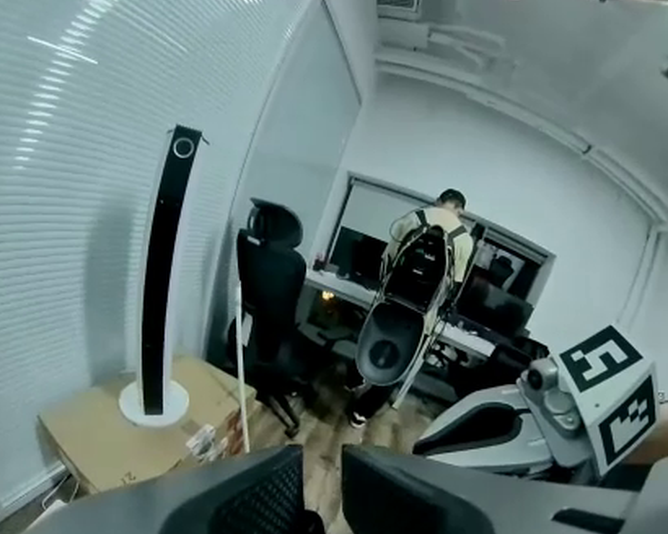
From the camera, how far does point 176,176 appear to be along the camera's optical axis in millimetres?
520

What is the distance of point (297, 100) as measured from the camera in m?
1.348

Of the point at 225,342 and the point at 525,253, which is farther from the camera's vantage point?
the point at 525,253

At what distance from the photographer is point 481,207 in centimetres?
217.4

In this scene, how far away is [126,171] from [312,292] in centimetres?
215.1

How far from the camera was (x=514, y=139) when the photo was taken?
6.697 ft

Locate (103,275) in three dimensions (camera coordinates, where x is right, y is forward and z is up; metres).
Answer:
(-0.751, 0.636, 0.010)

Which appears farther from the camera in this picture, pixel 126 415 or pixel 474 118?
pixel 474 118

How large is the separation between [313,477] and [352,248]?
1.897 meters

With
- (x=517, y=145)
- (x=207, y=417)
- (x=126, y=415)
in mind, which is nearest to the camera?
(x=126, y=415)

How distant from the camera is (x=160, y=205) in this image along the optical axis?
51.4 cm

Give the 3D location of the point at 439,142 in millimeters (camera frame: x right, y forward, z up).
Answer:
(982, 2226, 1218)

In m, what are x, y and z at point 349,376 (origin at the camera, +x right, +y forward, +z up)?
(0.139, 1.992, -0.952)

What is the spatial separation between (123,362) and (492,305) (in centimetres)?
255.5

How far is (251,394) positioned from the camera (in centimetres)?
91.8

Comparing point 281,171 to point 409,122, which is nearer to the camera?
point 281,171

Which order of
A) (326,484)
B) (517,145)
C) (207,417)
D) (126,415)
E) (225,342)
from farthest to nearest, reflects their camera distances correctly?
1. (517,145)
2. (225,342)
3. (326,484)
4. (207,417)
5. (126,415)

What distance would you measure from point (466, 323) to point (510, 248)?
0.945 m

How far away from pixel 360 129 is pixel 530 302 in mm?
2415

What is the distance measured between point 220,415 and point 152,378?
292 millimetres

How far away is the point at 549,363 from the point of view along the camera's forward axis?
155 mm

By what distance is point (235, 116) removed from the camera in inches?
39.09

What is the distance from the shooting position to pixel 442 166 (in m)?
2.238
